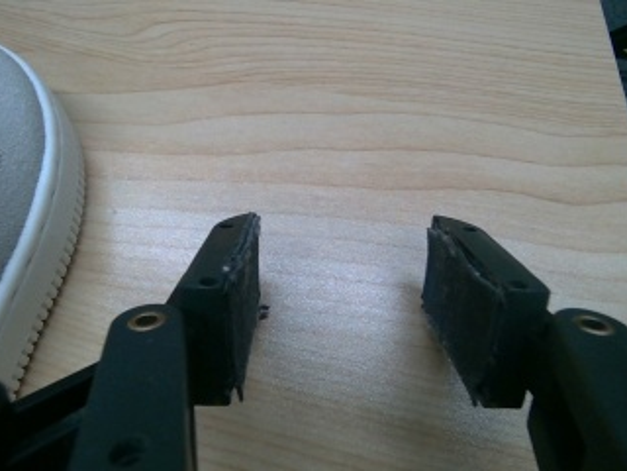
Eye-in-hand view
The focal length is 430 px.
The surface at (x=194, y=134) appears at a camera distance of fourteen centimetres.
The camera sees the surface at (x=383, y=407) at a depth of ten centimetres.
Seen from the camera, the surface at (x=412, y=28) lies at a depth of seventeen centimetres.
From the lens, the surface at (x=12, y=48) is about sixteen centimetres away.
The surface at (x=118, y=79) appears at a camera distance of fifteen centimetres.
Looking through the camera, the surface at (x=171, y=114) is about fourteen centimetres away.
